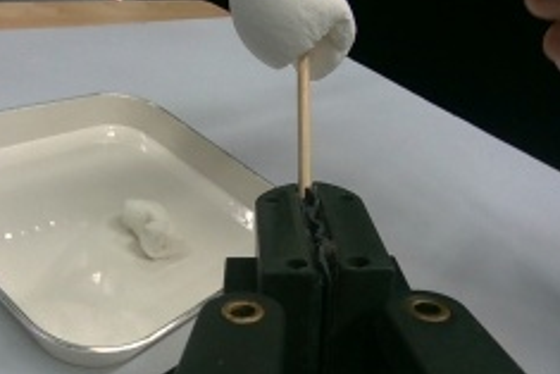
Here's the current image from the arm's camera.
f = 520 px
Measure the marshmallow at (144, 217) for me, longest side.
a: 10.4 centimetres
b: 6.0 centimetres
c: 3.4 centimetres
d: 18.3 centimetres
c

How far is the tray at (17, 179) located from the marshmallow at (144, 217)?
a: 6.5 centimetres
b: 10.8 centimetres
a

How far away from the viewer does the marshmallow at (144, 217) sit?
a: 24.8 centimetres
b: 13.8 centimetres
a

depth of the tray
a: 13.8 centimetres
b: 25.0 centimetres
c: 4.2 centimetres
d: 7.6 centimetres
b

